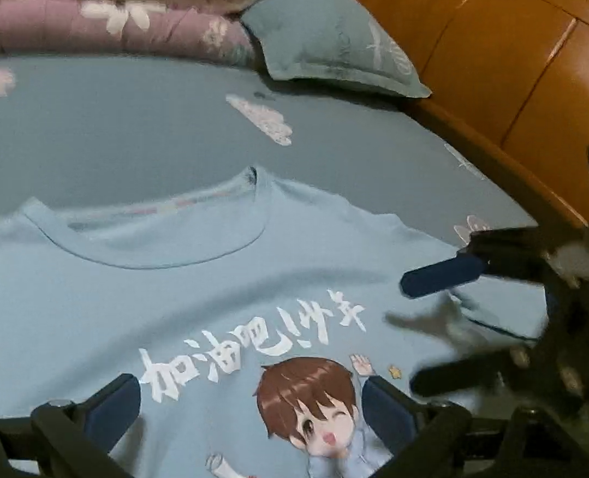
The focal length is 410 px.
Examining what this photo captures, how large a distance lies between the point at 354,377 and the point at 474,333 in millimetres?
145

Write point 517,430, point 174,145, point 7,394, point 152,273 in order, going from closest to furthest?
1. point 517,430
2. point 7,394
3. point 152,273
4. point 174,145

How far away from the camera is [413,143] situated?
0.73m

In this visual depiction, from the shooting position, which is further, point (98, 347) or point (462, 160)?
point (462, 160)

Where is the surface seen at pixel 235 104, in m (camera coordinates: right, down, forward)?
(-0.077, -0.185, 0.532)

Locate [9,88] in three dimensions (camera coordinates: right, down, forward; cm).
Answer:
(-32.4, -18.9, 36.7)

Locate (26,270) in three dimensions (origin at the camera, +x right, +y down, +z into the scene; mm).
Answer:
(-152, 15, 196)

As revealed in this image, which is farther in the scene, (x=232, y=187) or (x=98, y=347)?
(x=232, y=187)

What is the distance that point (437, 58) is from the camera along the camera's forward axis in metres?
0.87

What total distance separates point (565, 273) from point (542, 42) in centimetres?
80.6

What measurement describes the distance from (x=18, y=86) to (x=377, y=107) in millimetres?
696

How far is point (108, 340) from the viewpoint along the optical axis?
0.19 meters

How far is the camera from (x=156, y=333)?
0.20 m

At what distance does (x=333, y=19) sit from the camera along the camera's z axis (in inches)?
27.52

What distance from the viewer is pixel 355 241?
0.35 metres

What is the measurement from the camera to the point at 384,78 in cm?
79.8

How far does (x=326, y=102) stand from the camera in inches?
28.19

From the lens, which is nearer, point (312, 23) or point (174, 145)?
point (174, 145)

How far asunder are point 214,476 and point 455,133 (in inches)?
33.95

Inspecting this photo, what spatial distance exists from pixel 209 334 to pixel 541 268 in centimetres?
19.1

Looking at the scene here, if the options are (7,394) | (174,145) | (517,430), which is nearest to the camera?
(517,430)

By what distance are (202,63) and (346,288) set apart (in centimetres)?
55.5

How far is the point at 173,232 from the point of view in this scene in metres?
0.27
